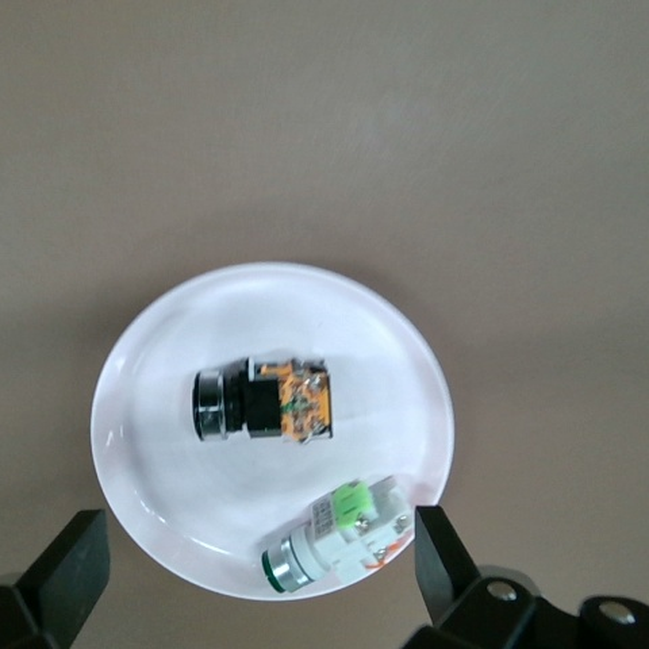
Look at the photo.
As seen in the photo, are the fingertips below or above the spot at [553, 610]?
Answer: above
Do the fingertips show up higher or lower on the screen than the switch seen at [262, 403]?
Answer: lower
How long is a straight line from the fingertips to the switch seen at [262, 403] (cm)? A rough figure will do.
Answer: 9
